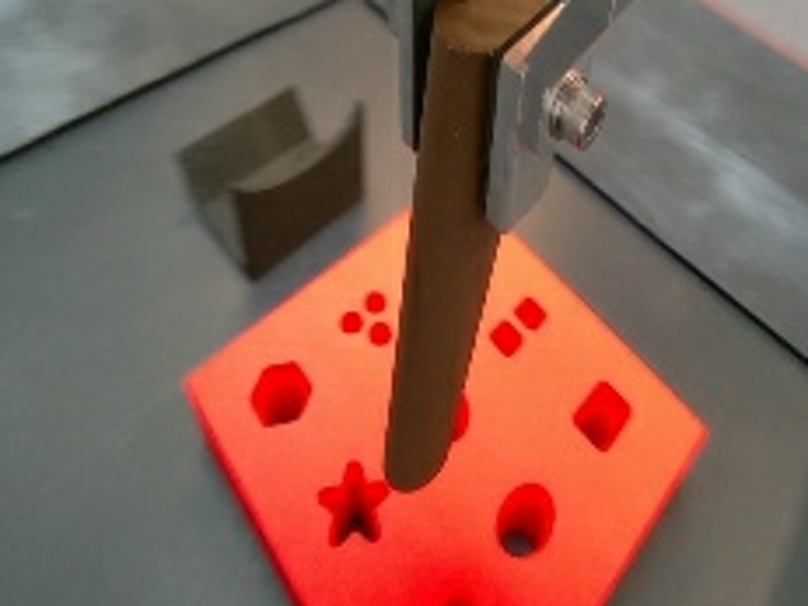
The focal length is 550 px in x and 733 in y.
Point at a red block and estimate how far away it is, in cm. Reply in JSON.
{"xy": [477, 586], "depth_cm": 27.8}
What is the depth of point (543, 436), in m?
0.326
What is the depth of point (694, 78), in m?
0.488
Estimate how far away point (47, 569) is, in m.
0.312
